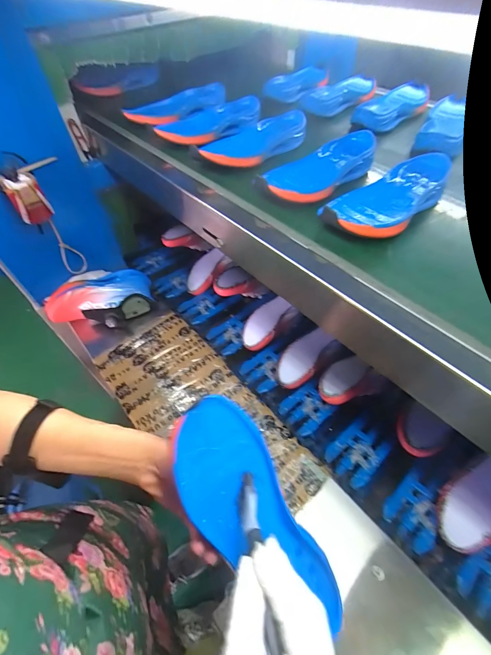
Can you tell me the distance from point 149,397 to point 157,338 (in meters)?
0.17

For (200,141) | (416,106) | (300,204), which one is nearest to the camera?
(300,204)

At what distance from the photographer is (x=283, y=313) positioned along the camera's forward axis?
2.629 feet

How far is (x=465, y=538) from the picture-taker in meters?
0.53

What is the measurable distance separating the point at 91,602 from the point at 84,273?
0.80 metres

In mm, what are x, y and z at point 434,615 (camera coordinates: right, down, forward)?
(297, 452, 476)

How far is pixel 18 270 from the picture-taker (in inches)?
32.06

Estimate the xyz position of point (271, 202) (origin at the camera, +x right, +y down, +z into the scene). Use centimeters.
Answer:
(4.0, -19.8, 48.1)

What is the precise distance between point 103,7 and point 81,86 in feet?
0.87

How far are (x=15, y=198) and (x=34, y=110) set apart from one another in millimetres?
207

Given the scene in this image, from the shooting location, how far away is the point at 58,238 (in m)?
0.80

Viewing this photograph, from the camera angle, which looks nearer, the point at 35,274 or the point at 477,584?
the point at 477,584

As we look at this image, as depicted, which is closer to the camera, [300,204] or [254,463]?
[254,463]

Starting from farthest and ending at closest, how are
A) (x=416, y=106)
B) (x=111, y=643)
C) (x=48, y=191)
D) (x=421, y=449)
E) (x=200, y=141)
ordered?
1. (x=48, y=191)
2. (x=416, y=106)
3. (x=200, y=141)
4. (x=421, y=449)
5. (x=111, y=643)

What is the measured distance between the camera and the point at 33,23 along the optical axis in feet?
1.87

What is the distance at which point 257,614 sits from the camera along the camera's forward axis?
0.719 feet

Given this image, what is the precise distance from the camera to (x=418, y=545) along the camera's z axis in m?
0.56

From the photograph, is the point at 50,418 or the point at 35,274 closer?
the point at 50,418

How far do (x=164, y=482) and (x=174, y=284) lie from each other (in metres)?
0.70

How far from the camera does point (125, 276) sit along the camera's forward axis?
0.83 metres

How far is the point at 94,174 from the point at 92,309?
34.9 cm

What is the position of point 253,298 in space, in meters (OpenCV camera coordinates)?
(0.023, -0.086, 0.903)

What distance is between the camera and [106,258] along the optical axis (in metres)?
0.98
